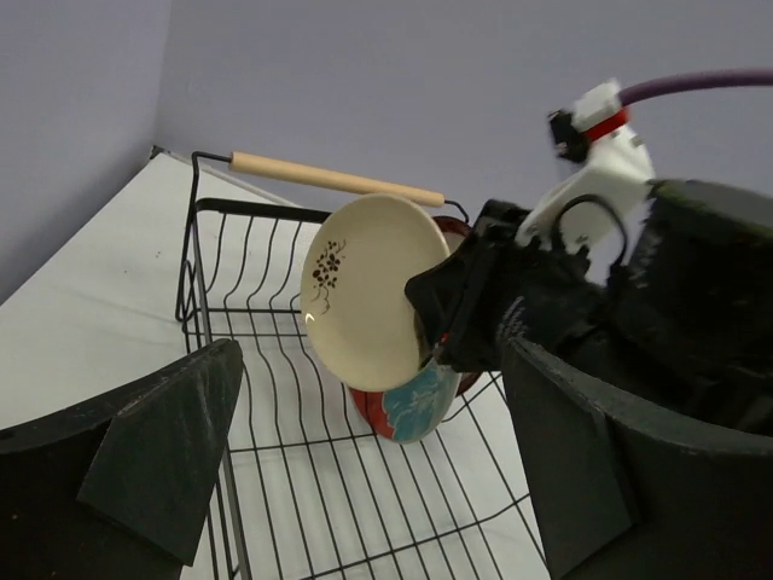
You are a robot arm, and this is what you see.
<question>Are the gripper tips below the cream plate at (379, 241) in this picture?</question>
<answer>yes</answer>
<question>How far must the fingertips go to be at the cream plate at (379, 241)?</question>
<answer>22.5 centimetres</answer>
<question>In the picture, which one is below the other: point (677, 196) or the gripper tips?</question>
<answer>the gripper tips</answer>
